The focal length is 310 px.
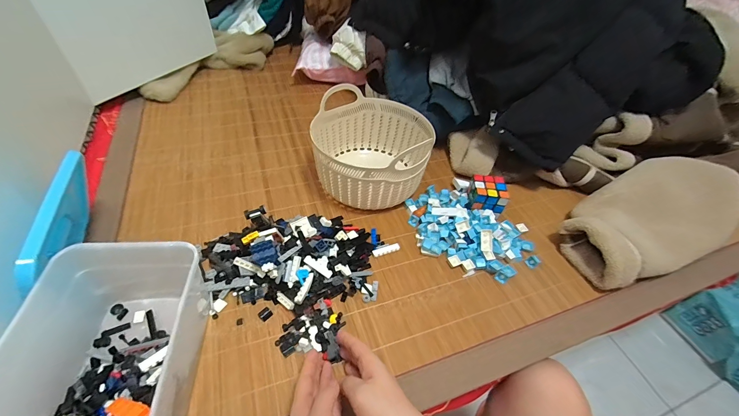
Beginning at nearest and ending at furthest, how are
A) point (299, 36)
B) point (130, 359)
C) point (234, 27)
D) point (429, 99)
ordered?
1. point (130, 359)
2. point (429, 99)
3. point (234, 27)
4. point (299, 36)

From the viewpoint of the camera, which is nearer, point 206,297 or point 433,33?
point 206,297

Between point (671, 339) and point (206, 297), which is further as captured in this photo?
point (671, 339)

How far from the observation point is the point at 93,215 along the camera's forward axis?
534 millimetres

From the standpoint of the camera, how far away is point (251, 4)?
0.918 m

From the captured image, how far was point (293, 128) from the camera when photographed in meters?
0.760

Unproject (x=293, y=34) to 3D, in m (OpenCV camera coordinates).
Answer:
(-0.252, -0.577, 1.042)

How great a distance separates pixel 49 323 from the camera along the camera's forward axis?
0.345 m

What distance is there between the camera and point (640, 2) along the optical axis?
2.108 feet

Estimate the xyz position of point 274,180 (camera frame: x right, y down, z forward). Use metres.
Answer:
(-0.194, -0.055, 0.639)

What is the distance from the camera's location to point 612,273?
0.489 meters

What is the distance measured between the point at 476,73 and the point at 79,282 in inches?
27.84

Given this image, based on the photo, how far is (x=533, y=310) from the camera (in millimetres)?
487

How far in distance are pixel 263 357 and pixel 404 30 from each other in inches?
26.95

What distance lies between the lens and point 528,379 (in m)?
0.434

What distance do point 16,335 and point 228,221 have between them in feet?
0.935

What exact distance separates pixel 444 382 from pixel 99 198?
647 mm

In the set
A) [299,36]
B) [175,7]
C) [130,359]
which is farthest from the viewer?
[299,36]

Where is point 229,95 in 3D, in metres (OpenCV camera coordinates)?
(-0.377, -0.303, 0.846)

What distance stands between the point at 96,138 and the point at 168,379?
61.3 centimetres

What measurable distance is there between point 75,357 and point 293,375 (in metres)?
0.260

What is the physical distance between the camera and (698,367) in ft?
3.089
